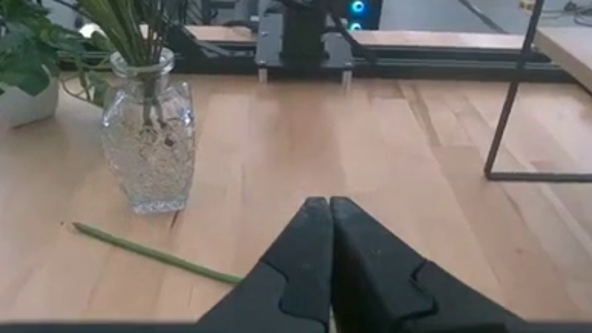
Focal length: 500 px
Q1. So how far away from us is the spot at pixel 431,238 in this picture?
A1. Roughly 397 millimetres.

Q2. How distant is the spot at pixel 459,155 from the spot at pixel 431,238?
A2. 136 millimetres

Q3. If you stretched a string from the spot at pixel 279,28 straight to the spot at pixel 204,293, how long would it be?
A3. They're about 452 millimetres apart.

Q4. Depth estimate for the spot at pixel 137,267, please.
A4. Somewhere near 355 millimetres.

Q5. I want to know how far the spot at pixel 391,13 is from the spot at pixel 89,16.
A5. Straight line: 3418 millimetres.

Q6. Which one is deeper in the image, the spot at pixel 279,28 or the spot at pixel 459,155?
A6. the spot at pixel 279,28

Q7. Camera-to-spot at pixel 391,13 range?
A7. It's 3485 millimetres away.

